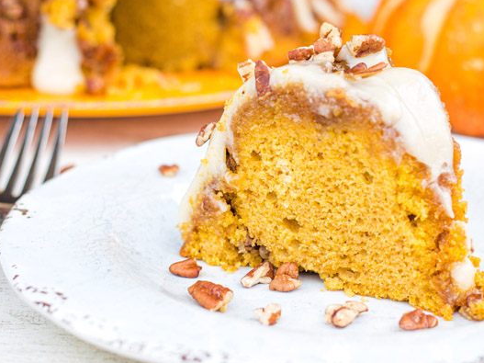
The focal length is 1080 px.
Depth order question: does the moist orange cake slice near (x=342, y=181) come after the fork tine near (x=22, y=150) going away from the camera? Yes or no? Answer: no
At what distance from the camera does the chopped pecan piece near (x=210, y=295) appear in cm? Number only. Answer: 32.3
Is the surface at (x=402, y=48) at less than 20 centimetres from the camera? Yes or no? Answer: no
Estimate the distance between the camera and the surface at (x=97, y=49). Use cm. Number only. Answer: 50.3
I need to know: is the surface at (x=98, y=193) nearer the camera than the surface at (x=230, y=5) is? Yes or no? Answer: yes
